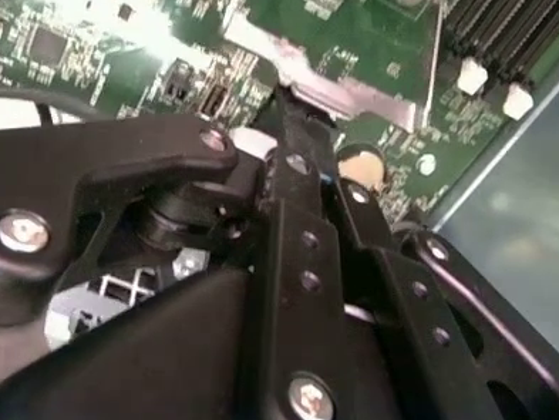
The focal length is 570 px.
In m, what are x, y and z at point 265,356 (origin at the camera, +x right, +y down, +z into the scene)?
(-0.002, 0.017, 0.067)

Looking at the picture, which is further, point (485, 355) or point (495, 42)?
point (495, 42)

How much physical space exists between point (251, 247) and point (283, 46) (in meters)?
0.113

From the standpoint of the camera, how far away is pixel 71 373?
6.0 centimetres

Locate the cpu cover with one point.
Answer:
(330, 81)

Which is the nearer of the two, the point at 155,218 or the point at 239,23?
the point at 155,218

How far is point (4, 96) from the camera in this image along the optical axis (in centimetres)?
18.8

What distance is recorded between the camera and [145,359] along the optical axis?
0.066 m

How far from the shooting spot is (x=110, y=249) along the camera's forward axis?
10.2cm

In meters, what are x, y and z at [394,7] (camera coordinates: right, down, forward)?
(0.039, -0.068, 0.187)

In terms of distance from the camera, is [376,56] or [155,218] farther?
[376,56]

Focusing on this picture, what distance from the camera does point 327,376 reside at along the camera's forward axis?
0.226ft

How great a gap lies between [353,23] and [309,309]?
137 mm

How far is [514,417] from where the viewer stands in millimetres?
101

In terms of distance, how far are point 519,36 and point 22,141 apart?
0.560 ft

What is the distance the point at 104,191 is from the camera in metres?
0.089

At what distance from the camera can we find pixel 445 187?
0.763 ft

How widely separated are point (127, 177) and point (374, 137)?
0.141 meters
